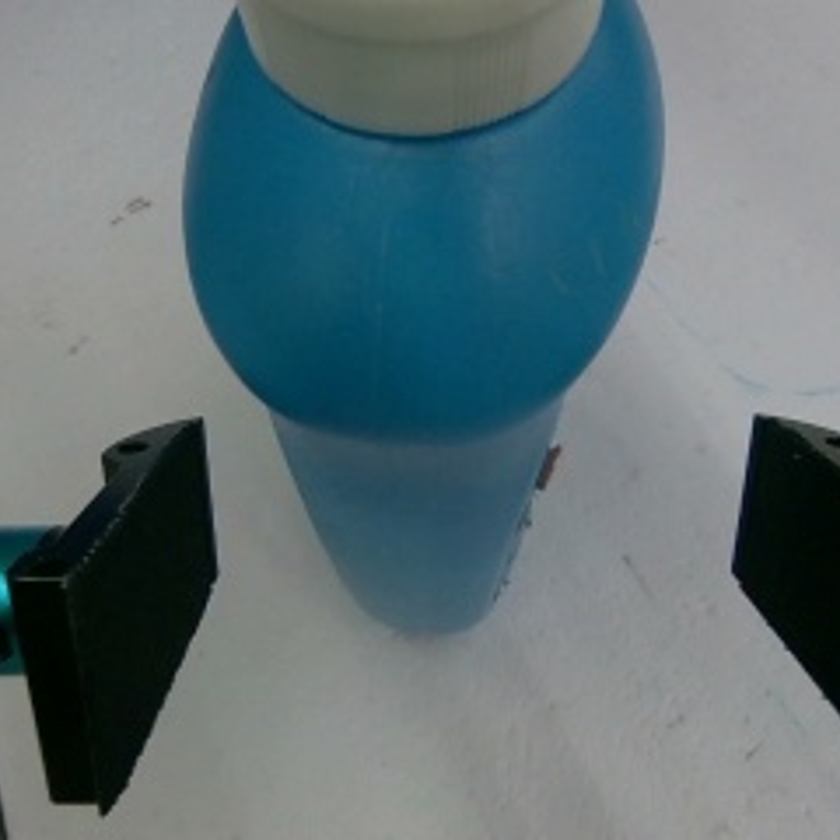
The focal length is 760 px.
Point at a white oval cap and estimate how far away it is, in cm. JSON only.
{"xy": [404, 64], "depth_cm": 6.0}
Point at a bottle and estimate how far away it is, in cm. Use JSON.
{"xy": [425, 166], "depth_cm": 6.8}
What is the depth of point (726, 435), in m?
0.235
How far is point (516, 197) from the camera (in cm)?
7.0
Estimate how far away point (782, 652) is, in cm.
21.1
